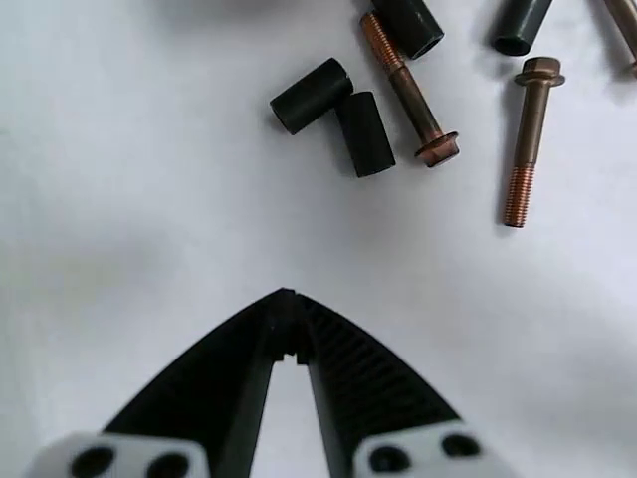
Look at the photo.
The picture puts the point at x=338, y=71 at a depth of 19.3 centimeters.
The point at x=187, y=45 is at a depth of 20.5 centimeters.
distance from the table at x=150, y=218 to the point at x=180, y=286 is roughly 3.4 centimeters
